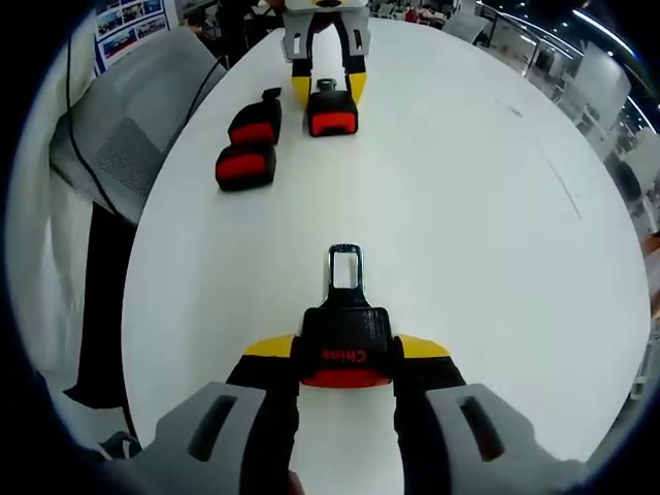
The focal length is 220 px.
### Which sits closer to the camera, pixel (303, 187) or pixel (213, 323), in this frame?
pixel (213, 323)

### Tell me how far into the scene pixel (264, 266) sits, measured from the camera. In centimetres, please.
14.8

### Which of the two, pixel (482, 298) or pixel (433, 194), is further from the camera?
pixel (433, 194)

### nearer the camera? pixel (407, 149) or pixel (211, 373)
pixel (211, 373)

